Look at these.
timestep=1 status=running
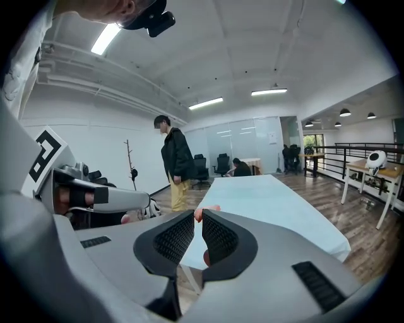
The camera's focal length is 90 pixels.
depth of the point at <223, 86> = 2.85 meters.
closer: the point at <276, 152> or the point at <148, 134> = The point at <148, 134>.
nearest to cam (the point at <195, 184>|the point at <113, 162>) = The point at <113, 162>.
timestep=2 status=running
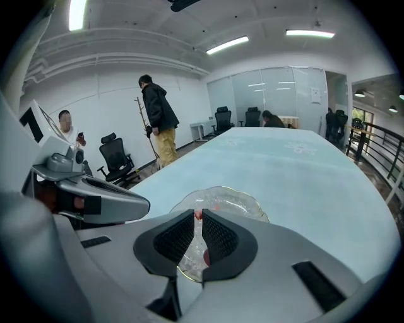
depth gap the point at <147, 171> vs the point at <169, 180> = 1.80 meters.
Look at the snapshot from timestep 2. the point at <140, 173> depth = 2.03 meters.
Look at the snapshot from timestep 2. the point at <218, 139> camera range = 0.62 meters.
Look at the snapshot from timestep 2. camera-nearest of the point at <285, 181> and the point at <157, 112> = The point at <285, 181>.
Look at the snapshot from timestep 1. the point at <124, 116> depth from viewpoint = 1.98 meters.
